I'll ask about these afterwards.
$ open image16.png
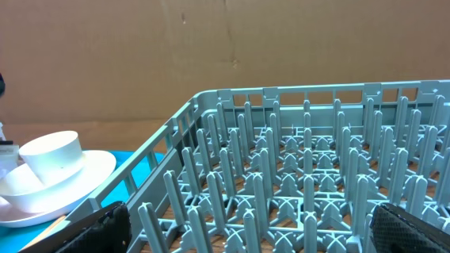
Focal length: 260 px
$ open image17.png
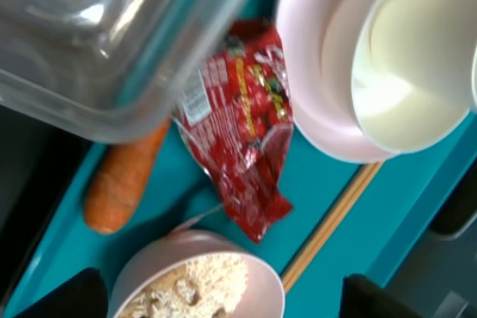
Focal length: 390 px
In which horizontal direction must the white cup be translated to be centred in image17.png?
Left.
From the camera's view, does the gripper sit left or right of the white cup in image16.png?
Right.
